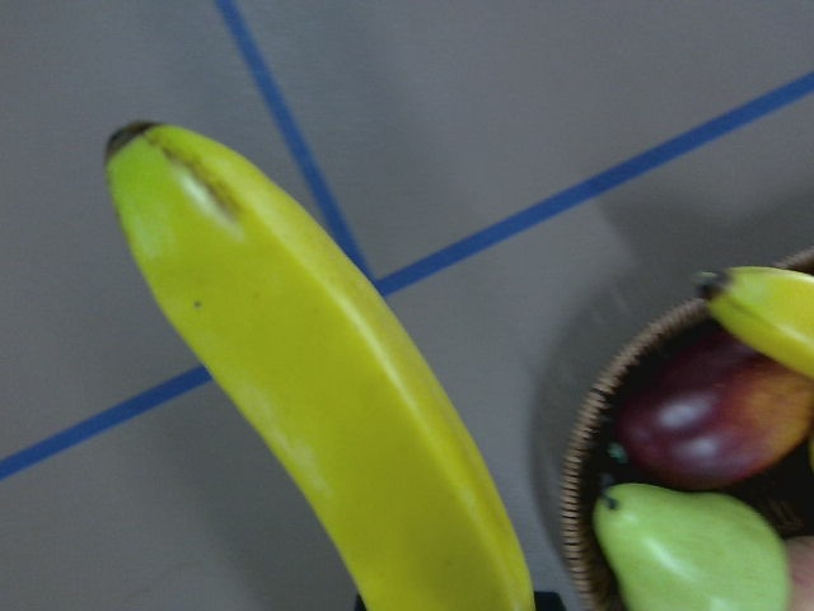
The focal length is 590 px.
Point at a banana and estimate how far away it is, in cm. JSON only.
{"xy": [289, 327], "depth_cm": 11.0}
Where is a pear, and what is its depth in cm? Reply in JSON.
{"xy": [682, 550], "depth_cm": 24.7}
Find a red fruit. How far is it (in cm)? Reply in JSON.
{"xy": [721, 410], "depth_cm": 25.5}
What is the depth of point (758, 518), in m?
0.258
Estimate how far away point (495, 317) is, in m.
0.321
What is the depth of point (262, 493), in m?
0.325
